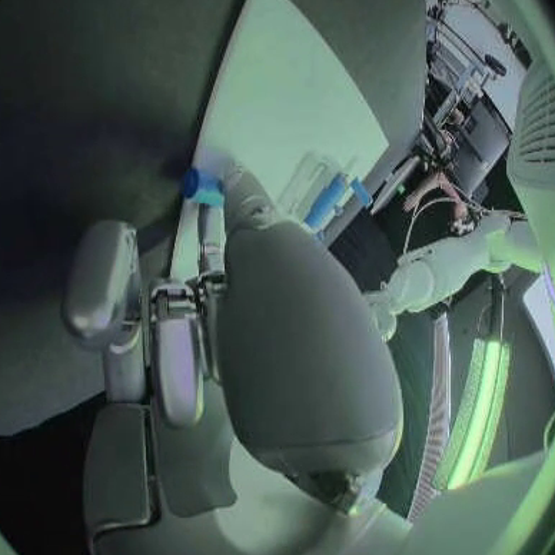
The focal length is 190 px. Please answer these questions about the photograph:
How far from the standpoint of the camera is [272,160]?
0.138m

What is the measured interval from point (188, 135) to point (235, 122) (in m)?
0.027

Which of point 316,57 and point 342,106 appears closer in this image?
point 316,57

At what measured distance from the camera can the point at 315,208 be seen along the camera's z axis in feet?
0.713

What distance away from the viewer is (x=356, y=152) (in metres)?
0.238

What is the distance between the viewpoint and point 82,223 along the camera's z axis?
65mm

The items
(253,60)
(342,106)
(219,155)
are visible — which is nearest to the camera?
(253,60)

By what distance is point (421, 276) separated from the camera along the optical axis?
13.90 inches

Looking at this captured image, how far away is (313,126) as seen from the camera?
13.9cm

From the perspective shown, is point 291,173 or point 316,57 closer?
point 316,57

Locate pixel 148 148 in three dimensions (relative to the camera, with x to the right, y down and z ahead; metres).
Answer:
(-0.061, -0.049, 0.069)

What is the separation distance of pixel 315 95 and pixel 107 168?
0.446 feet

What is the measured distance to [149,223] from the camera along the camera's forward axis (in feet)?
0.335

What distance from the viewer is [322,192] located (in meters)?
0.206

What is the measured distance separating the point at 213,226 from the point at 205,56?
3.33 inches

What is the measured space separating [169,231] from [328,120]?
5.92 inches

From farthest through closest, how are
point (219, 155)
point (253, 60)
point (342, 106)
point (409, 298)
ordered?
point (409, 298), point (342, 106), point (219, 155), point (253, 60)

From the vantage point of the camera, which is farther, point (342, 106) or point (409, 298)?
point (409, 298)

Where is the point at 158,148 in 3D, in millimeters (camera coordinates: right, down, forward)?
(-57, -51, 73)

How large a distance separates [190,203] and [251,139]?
0.052 meters

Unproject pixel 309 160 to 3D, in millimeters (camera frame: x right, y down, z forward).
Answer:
(32, -86, 167)

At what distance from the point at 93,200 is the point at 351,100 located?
8.10 inches

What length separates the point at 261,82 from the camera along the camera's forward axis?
8.2 cm
